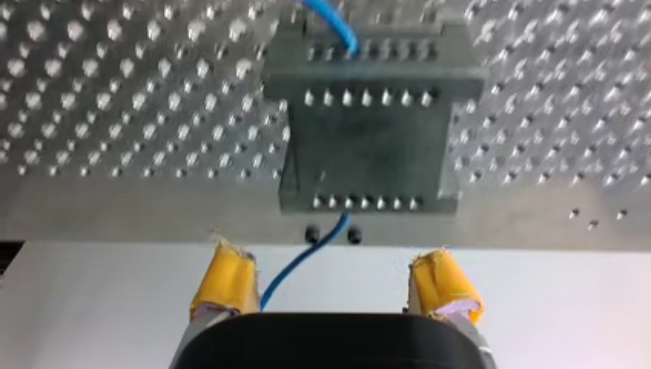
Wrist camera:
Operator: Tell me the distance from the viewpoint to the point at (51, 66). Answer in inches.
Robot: About 9.5in.
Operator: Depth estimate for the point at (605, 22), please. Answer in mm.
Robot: About 214mm.
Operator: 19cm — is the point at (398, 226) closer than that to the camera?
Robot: No.
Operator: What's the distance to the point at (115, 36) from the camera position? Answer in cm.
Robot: About 22.8cm.
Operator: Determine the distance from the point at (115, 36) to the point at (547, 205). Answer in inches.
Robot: About 10.4in.
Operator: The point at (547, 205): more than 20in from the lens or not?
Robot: No.
